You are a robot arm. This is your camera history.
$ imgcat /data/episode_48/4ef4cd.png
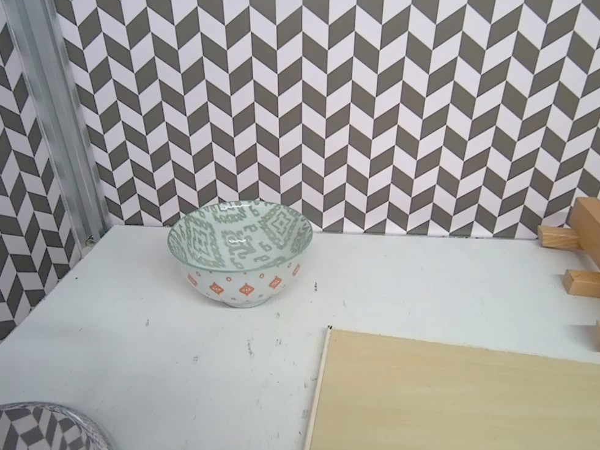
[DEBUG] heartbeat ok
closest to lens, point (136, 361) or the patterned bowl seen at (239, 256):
Point (136, 361).
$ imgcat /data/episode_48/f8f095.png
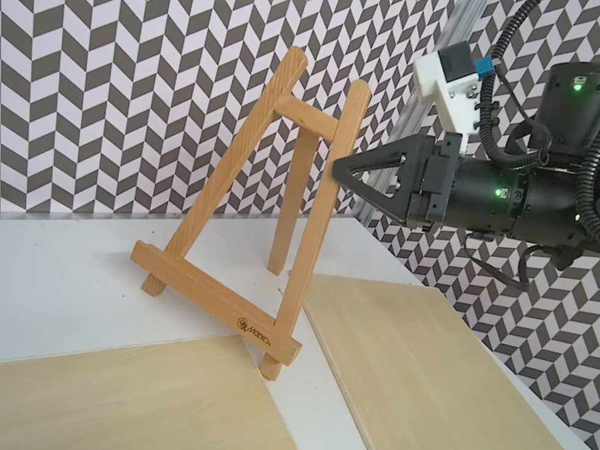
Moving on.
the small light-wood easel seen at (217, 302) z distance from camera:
38.3 centimeters.
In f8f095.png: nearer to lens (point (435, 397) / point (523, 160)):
Point (523, 160).
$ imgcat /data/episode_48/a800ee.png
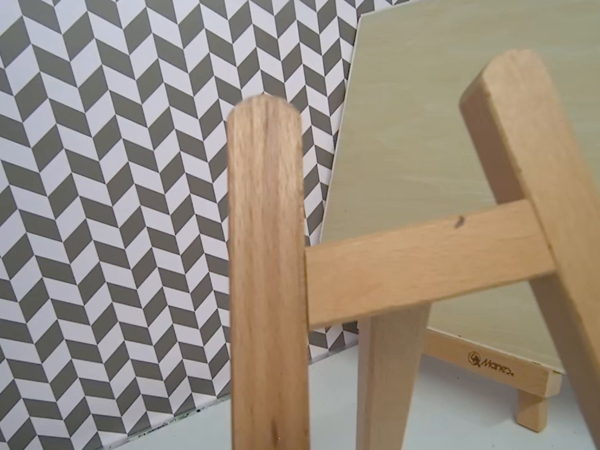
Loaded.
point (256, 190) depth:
9.1 centimeters.
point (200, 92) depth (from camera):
39.7 centimeters.
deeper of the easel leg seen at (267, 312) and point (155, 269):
Point (155, 269).
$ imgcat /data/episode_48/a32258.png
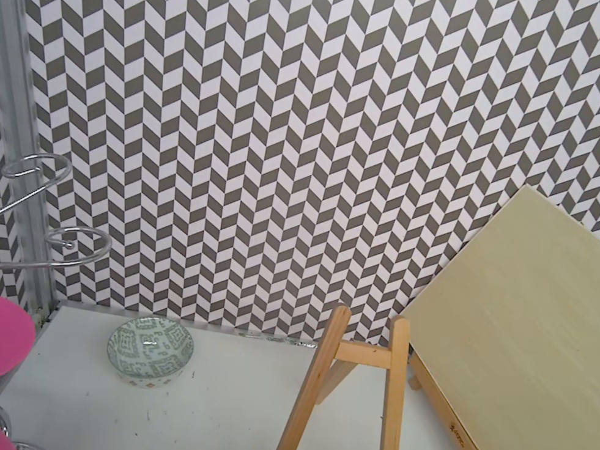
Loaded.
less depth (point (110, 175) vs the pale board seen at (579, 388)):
The pale board seen at (579, 388).
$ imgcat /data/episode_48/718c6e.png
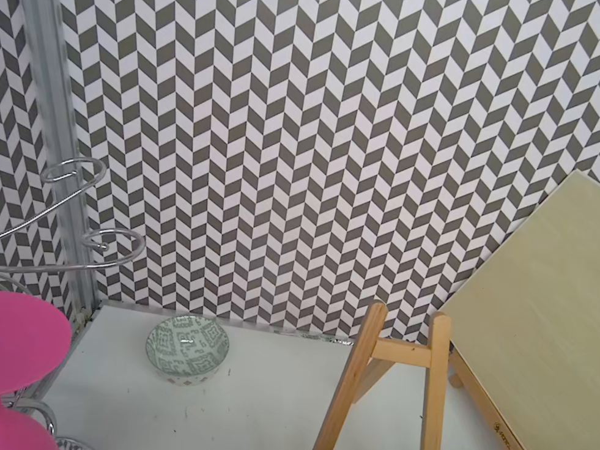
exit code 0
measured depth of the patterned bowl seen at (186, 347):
63.3 centimeters.
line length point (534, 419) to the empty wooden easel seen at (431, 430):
19.8 centimeters.
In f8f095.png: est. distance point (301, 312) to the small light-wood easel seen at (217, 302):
17.4 centimeters.
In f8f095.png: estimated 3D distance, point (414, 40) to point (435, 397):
52.9 centimeters.
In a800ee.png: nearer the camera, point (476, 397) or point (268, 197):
Point (268, 197).
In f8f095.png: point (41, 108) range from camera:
42.6 centimeters.
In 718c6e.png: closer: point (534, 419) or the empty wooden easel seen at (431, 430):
The empty wooden easel seen at (431, 430).
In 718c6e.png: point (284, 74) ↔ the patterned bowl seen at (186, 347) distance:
41.0 centimeters.
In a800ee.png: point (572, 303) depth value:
10.1 centimeters.
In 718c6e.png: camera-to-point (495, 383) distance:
61.3 centimeters.
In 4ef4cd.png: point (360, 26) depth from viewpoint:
41.3 centimeters.
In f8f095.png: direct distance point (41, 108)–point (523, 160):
46.2 centimeters.
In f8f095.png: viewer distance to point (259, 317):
38.0 centimeters.
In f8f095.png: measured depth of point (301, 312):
53.3 centimeters.
